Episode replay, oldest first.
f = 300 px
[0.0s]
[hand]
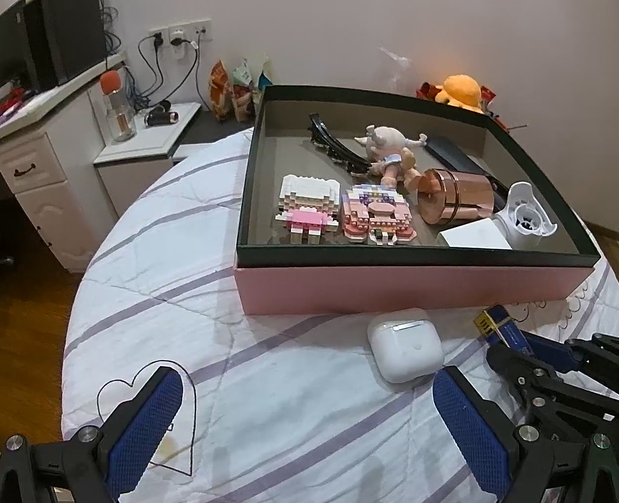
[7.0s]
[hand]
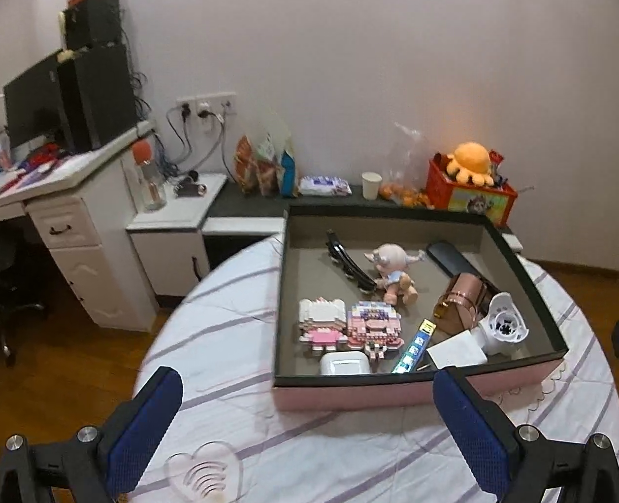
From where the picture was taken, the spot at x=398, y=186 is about 113 centimeters away.
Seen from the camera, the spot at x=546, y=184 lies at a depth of 112 centimeters.
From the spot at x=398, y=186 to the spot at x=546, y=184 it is 82 centimeters.
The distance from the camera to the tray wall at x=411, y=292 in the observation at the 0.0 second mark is 17 centimeters.
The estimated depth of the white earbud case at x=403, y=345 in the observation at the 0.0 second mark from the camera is 16 centimeters.
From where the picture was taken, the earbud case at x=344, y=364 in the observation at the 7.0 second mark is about 24 centimeters away.
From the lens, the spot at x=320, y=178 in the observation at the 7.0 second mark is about 120 centimeters away.
